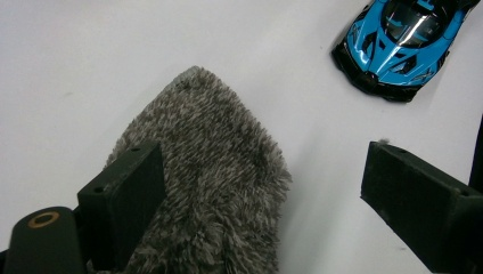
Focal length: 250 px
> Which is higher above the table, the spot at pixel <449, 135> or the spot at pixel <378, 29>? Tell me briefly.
It's the spot at pixel <378, 29>.
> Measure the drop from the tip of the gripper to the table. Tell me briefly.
I'd estimate 4.3 cm.
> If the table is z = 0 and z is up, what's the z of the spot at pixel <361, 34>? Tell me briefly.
It's 2.0 cm up.
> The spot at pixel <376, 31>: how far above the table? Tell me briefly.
Its height is 2.2 cm.
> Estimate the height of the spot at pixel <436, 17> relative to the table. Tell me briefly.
It's 2.7 cm up.
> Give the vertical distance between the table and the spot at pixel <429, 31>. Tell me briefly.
It's 2.5 cm up.
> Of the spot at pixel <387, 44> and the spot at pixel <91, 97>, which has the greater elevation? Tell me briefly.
It's the spot at pixel <387, 44>.
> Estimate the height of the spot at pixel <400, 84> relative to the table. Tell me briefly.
Its height is 1.5 cm.
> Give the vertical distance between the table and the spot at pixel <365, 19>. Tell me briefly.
It's 2.3 cm up.
